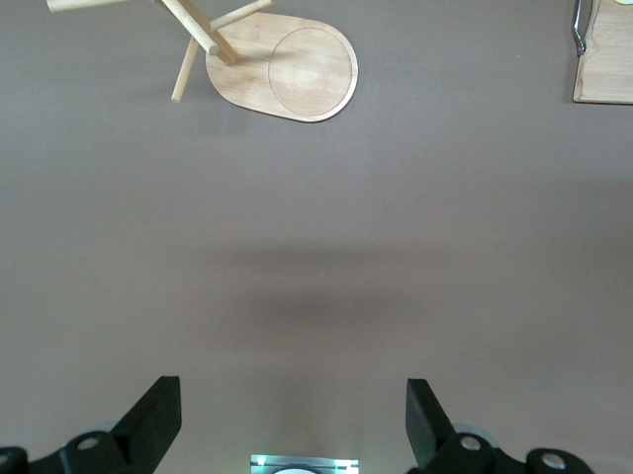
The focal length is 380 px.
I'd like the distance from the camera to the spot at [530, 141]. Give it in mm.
562 mm
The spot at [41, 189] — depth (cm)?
59.8 cm
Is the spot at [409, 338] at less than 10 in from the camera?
no
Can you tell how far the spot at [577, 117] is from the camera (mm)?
552 mm
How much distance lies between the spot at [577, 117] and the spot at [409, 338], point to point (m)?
0.417 m
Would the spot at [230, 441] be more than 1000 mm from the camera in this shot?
no
